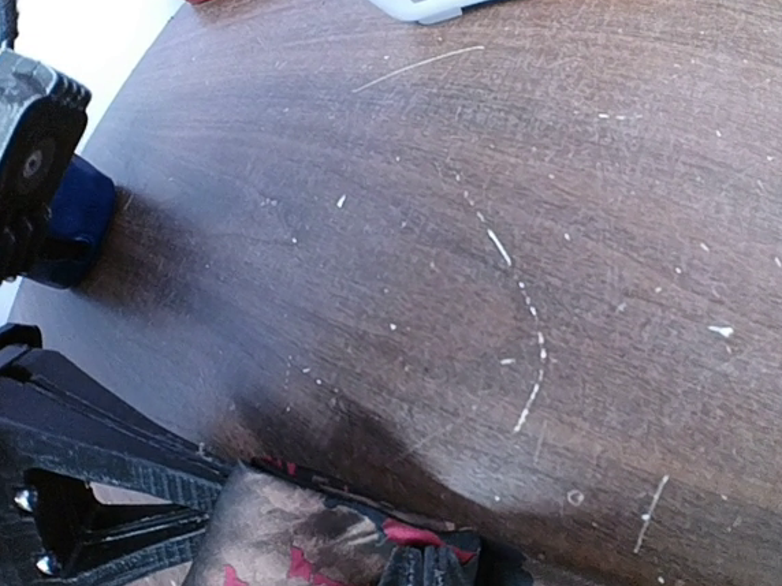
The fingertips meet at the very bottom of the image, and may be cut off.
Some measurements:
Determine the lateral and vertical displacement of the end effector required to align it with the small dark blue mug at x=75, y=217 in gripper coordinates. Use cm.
You'd move 19.8 cm to the left and 5.5 cm up.
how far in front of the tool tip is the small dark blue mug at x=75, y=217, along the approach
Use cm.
Roughly 15.6 cm ahead of the tips.
